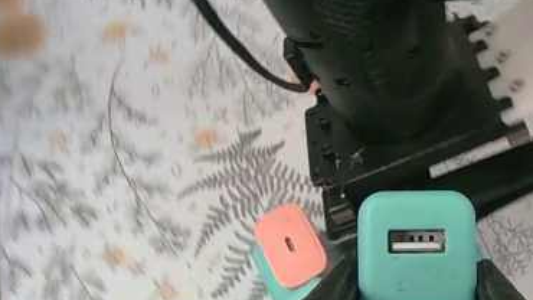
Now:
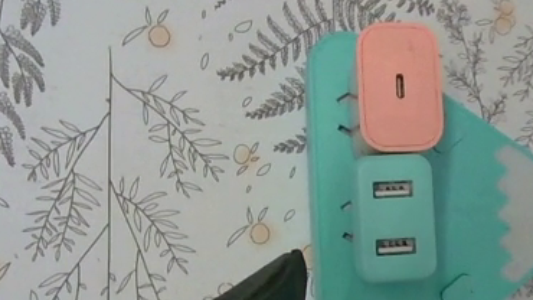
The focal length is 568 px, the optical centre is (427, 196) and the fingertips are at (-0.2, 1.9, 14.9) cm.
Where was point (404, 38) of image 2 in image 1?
[281, 215]
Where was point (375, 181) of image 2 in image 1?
out of view
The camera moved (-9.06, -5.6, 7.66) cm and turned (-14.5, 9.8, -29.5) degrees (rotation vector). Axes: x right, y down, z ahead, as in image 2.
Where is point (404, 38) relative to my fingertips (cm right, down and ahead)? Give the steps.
In image 1: (281, 215)
Lens distortion: small
Corrected for the turn = (281, 215) rotated by (14.5, -9.8, 29.5) degrees = (216, -38)
Disparity in x = 216 - 404 = -188 px
Pixels from centre = 216 - 427 = -211 px
Depth = (focal length · move right - pixels from centre · move ahead) / disparity = (568 · (-9.06) - (-211) · 7.66) / (-188) = (-5146.08 - (-1616.26)) / (-188) = -3529.82 / (-188) = 18.8 cm
Right of the camera = (x - centre x) · depth / focal length = (404 - 427) · 18.8 / 568 = -0.8 cm
Down from the camera = (y - centre y) · depth / focal length = (38 - 196) · 18.8 / 568 = -5.2 cm
Offset = (right, down, depth) - fingertips = (-0.8, -5.2, 18.8) - (-0.2, 1.9, 14.9) = (-0.6, -7.1, 3.9) cm
Between the fingers? no
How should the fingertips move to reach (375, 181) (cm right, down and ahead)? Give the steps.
In image 1: out of view, so can't triangulate
Depth ≈ 17.8 cm
Right of the camera = (x - centre x) · depth / focal length = (375 - 427) · 17.8 / 568 = -1.6 cm
Down from the camera = (y - centre y) · depth / focal length = (181 - 196) · 17.8 / 568 = -0.5 cm
Offset = (right, down, depth) - fingertips = (-1.6, -0.5, 17.8) - (-0.2, 1.9, 14.9) = (-1.4, -2.4, 2.9) cm
Between the fingers? no
